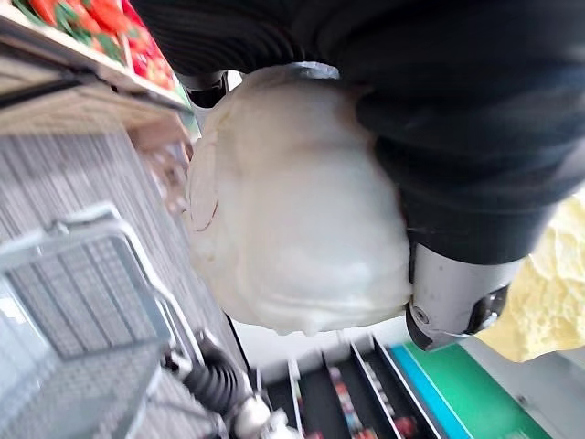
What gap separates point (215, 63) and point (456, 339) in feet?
0.384

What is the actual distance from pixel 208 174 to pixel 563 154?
84 mm

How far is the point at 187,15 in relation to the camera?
2.68 inches

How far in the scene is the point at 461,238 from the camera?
6.5 centimetres

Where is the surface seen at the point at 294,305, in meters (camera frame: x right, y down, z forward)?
(-0.002, 0.023, 0.082)

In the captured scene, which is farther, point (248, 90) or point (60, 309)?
point (60, 309)

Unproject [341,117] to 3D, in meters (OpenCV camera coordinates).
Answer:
(0.011, -0.029, 0.072)

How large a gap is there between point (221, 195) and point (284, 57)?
45 millimetres

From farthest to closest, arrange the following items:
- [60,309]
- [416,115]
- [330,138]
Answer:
[60,309] → [330,138] → [416,115]

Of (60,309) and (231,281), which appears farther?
(60,309)

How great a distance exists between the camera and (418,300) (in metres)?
0.085

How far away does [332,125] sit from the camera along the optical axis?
0.072 metres

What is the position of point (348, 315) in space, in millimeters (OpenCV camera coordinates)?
(15, 27, 86)

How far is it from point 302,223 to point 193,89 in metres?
0.078

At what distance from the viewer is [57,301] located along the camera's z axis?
0.454 meters

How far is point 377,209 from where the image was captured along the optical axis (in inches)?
2.96

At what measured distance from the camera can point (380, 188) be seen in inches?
2.92

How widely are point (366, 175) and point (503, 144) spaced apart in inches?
1.20

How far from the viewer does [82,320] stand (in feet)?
1.520

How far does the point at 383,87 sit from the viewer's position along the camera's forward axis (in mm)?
55

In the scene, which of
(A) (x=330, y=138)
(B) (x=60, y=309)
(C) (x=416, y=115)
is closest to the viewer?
(C) (x=416, y=115)

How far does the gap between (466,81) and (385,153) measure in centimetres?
2.2
